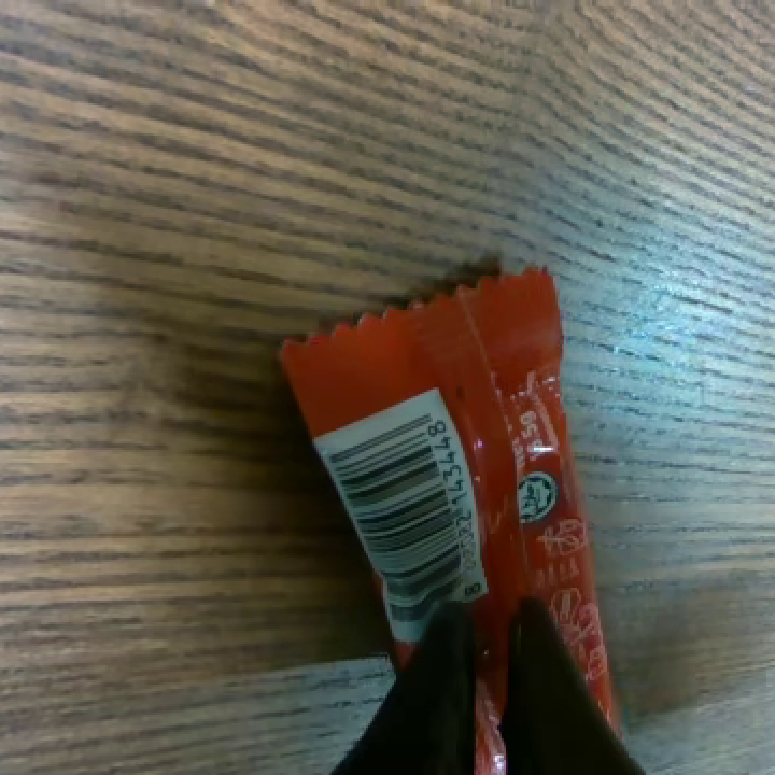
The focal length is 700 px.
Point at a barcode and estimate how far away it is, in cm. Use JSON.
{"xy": [392, 455], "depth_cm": 8.4}
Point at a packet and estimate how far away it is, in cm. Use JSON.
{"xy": [427, 384], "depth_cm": 8.5}
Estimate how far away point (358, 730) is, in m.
0.101
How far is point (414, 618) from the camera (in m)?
0.090
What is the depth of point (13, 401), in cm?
6.7
